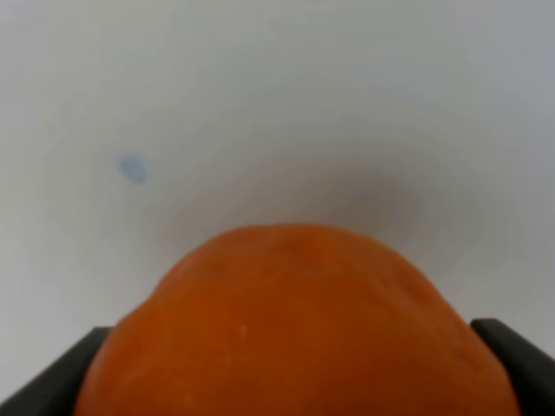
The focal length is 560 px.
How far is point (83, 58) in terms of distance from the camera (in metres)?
0.143

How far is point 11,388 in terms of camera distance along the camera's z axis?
0.091 m

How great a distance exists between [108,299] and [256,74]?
7.6 cm

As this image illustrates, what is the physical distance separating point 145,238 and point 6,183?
0.126 ft

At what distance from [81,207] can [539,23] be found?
0.130 meters

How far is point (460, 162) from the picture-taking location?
156 mm

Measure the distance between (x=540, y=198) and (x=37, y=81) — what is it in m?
0.139

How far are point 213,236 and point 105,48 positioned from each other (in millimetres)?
56

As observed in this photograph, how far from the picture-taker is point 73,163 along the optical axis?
15.0cm

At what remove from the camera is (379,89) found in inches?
5.87

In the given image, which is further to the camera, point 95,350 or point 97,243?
point 97,243

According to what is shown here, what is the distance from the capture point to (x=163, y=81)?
0.145 metres

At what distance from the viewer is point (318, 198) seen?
156 mm

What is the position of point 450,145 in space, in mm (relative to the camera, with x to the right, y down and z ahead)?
(47, -17, 154)

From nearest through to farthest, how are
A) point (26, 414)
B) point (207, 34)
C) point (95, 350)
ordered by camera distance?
point (26, 414) < point (95, 350) < point (207, 34)

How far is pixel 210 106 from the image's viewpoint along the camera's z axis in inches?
5.82

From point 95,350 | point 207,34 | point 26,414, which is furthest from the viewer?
point 207,34

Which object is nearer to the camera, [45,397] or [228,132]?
[45,397]

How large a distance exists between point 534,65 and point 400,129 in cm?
3.8

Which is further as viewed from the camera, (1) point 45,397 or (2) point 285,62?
(2) point 285,62

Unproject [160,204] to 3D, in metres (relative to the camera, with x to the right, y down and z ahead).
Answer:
(-0.032, -0.001, 0.154)

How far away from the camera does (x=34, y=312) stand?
0.528 ft

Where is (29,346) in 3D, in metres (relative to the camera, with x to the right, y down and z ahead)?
(-0.072, 0.040, 0.164)
